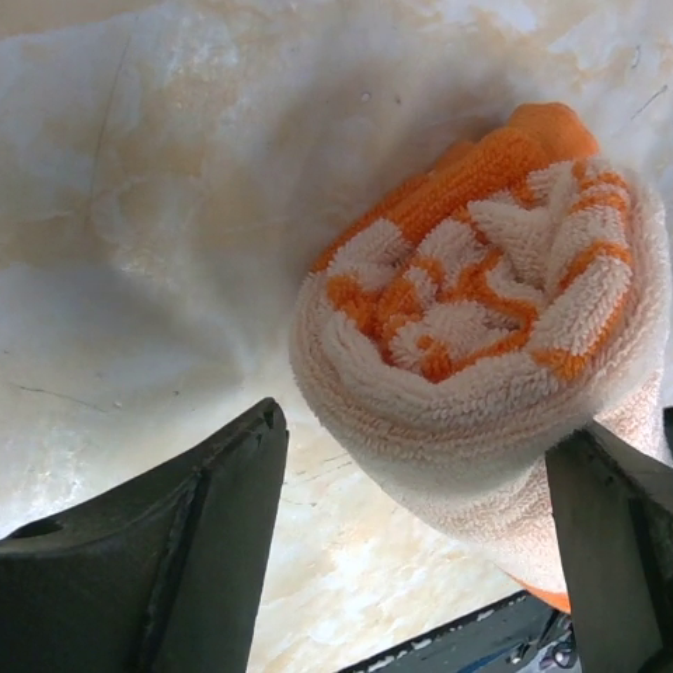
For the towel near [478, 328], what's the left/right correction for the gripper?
For the towel near [478, 328]: 0.6 inches to the right.
